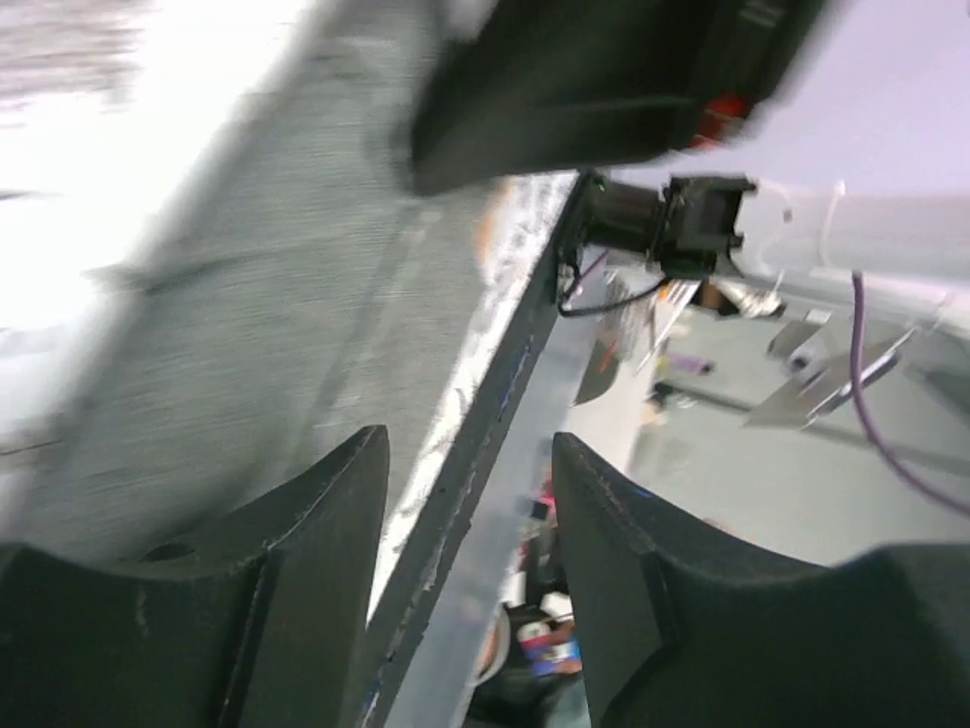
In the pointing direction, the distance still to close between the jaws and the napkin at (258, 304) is 1.0 cm.
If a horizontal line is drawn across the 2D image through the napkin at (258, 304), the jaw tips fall below it.
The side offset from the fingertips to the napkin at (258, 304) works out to 4.5 cm left.
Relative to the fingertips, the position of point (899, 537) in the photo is lower.
